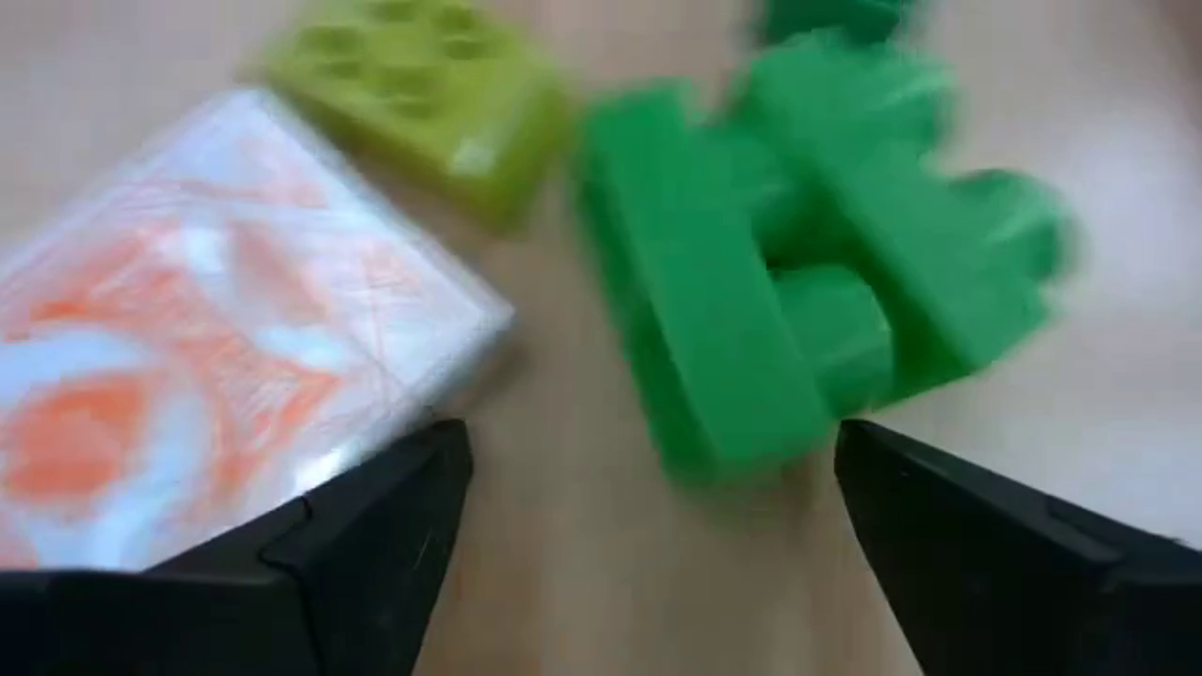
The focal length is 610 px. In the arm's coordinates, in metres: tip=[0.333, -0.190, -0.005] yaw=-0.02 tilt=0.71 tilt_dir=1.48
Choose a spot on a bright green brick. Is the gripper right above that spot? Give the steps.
Bright green brick: at (808, 320)
Spot straight below the gripper: (661, 449)
Error right in the picture ≈ 0.018 m
Error up in the picture ≈ 0.013 m
Picture right, in the arm's axes = (cos(yaw), sin(yaw)) = (cos(-0.02), sin(-0.02)) = (1.000, -0.020)
Picture up, in the arm's axes = (-sin(yaw), cos(yaw)) = (0.020, 1.000)
Move = error right * picture right + error up * picture up = 0.018 * (1.000, -0.020) + 0.013 * (0.020, 1.000) = (0.018, 0.013) m
Target = tip + move = (0.333, -0.190) + (0.018, 0.013) = (0.351, -0.177) m
Distance to move = sqrt(0.018^2 + 0.013^2) = 0.022 m
Lined up (within 0.02 m)? 0.022 >= 0.02, so no
